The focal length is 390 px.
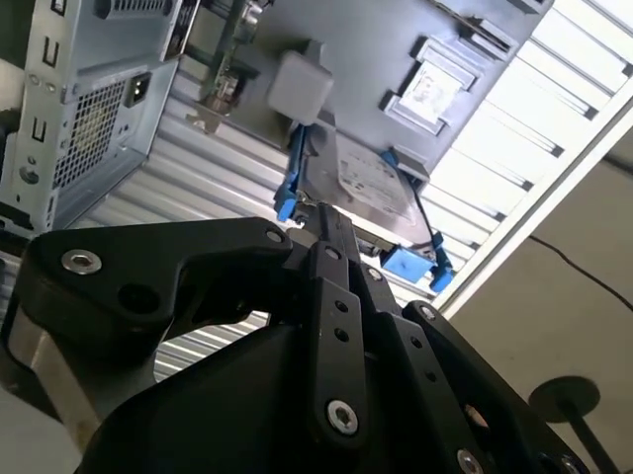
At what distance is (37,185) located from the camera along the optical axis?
0.20 metres

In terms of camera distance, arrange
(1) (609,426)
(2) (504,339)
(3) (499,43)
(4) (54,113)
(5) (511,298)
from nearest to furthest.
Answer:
1. (4) (54,113)
2. (3) (499,43)
3. (5) (511,298)
4. (2) (504,339)
5. (1) (609,426)

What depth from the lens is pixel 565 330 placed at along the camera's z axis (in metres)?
1.52

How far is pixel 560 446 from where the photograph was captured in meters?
0.08

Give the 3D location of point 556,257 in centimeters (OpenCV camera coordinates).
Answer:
(82.9, 7.2, 133.6)

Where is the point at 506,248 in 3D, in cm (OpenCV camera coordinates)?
(20.3, 1.3, 41.4)

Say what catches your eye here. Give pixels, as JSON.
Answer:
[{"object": "narrow green board", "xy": [220, 70]}]

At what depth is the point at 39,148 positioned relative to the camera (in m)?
0.19

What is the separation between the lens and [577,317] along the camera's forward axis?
4.884ft

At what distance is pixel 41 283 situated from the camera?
64mm

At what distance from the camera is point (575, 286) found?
1407 millimetres

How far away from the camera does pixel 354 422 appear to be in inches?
2.45

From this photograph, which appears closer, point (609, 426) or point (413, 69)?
point (413, 69)

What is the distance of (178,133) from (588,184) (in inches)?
50.40

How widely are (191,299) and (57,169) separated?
0.17 meters

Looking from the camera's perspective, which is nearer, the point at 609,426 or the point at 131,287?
the point at 131,287

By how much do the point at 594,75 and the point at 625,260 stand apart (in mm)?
1344

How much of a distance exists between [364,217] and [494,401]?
0.508ft
